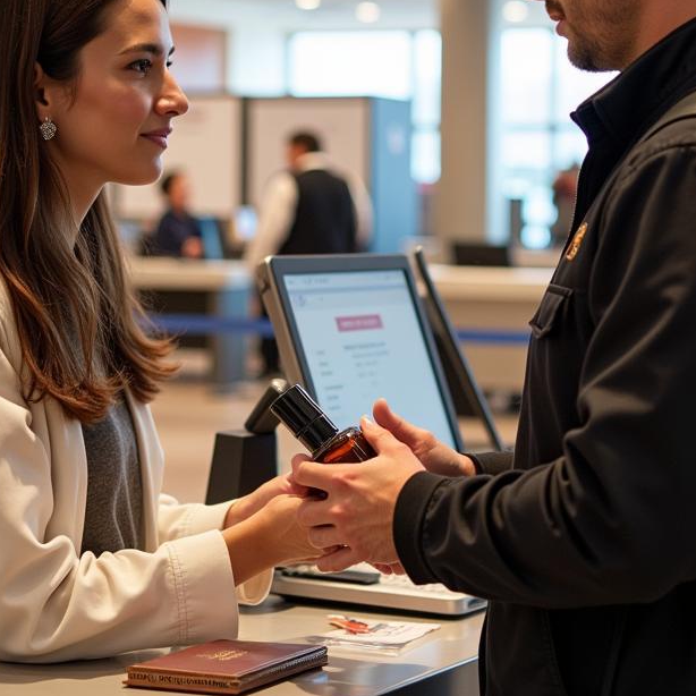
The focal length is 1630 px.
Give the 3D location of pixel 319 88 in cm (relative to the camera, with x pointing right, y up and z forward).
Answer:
(-40, 355, 2215)

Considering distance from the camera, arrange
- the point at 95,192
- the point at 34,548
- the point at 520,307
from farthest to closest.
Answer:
1. the point at 520,307
2. the point at 95,192
3. the point at 34,548

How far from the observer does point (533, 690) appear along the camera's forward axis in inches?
55.5

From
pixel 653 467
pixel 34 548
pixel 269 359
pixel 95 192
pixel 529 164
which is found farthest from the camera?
pixel 529 164

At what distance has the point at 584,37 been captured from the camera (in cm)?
150

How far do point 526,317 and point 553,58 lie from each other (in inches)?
513

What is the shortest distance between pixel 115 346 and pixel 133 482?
19 cm

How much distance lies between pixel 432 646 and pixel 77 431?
50 centimetres

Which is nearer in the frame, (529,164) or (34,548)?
(34,548)

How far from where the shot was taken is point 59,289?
1.91 m

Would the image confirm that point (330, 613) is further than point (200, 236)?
No

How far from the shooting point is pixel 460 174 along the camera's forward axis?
12.2 metres

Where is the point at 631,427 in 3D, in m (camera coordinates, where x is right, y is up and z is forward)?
(0.22, -0.06, 1.28)

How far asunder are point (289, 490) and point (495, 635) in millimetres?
420

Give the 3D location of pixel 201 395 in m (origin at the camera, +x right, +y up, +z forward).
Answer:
(-1.06, -0.34, 11.78)

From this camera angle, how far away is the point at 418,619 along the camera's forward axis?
7.02 ft

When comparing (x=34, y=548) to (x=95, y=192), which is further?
(x=95, y=192)

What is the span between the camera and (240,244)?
13.8 m

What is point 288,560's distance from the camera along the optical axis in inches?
75.4

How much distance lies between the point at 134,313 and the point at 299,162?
898 centimetres

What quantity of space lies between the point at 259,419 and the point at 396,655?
0.49 m

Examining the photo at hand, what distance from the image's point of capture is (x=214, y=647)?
70.9 inches

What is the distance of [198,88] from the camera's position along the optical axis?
20423 mm
